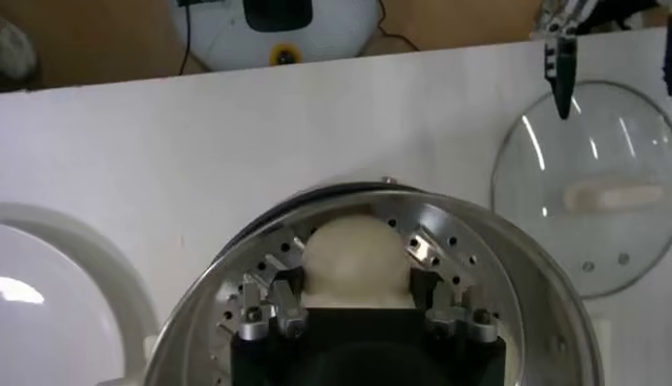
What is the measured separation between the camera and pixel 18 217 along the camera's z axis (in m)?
0.370

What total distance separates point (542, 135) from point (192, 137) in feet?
1.427

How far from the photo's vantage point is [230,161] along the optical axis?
0.397 m

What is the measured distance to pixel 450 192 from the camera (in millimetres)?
437

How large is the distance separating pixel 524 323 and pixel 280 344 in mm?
237

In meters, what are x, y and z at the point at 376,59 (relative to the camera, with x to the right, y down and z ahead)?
(0.044, -0.164, 0.417)

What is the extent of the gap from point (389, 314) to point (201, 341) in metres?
0.163

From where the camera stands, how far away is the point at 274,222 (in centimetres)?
21.7

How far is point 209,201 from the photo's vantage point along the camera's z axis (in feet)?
1.299

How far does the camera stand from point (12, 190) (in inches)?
14.47

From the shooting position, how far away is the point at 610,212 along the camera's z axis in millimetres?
461

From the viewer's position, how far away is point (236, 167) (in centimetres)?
39.8

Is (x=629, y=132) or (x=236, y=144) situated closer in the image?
(x=236, y=144)

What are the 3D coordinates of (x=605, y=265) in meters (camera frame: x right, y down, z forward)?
(0.361, 0.097, 0.463)

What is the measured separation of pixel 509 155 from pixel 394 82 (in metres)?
0.176

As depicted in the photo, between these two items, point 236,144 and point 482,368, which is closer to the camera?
point 482,368
